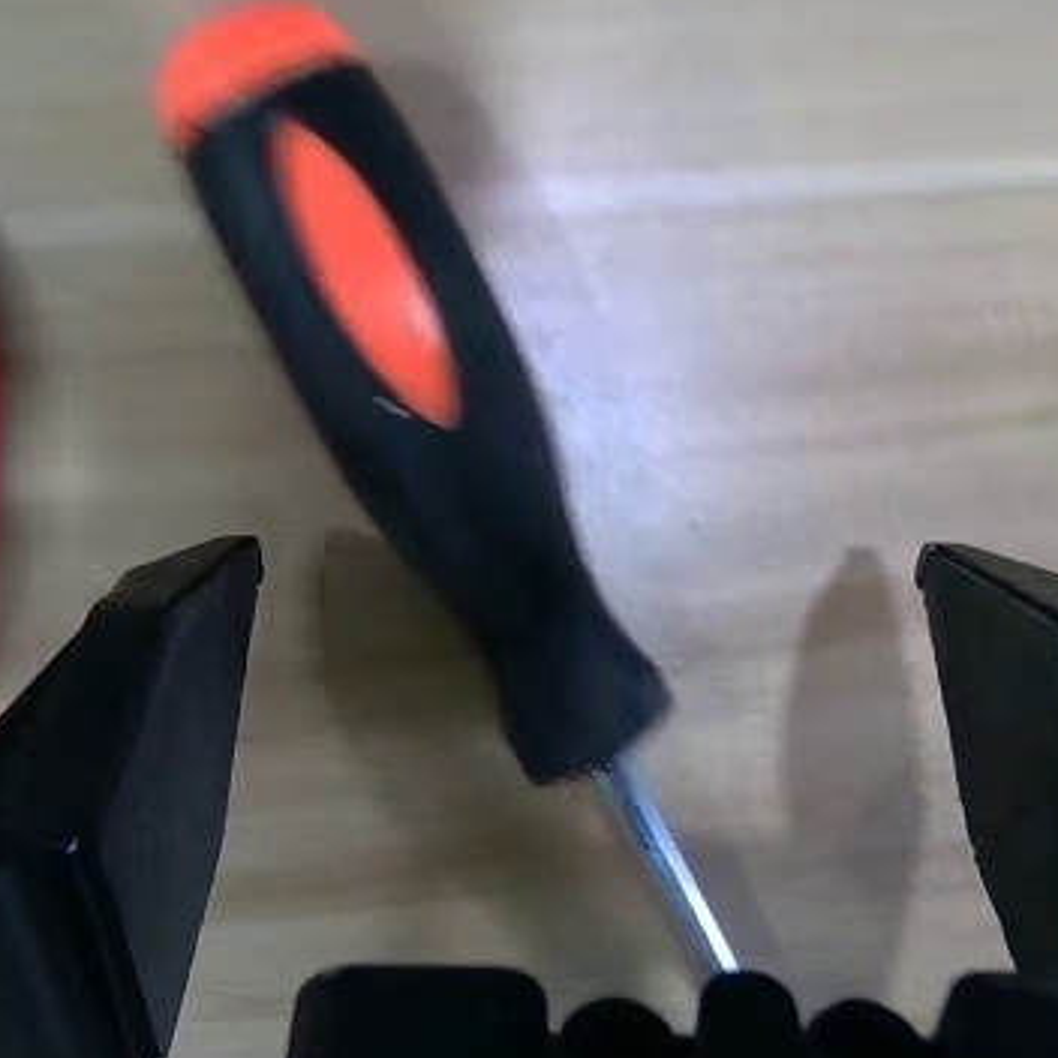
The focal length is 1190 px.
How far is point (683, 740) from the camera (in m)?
0.136
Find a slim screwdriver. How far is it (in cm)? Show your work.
Pixel: (425, 443)
Edges: (385, 536), (554, 451)
Size in the image = sqrt((554 - 385)^2 + (536 - 451)^2) = 189 px
True size: about 1.9 cm
Depth = focal length * true size / size in the image = 1190 * 1.9 / 189 = 12.0 cm
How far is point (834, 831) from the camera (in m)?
0.137
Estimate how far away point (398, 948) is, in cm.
13.5
